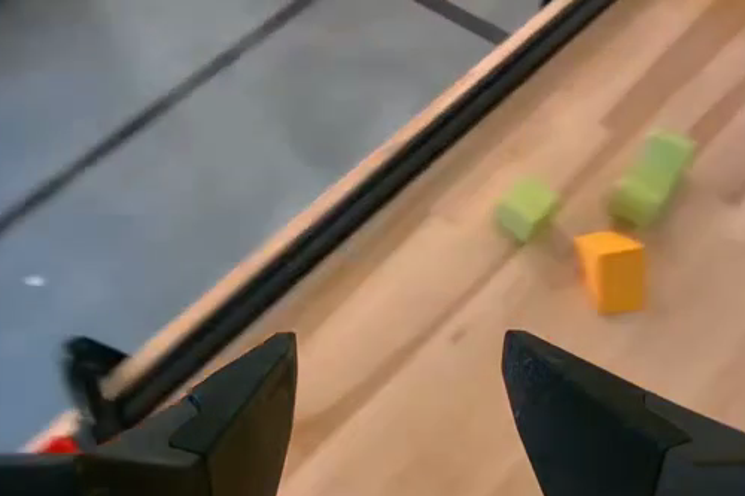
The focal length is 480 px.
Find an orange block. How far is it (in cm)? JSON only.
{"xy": [608, 252], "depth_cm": 29.5}
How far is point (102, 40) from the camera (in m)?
1.867
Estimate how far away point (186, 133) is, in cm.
158.8
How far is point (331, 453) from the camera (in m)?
0.291
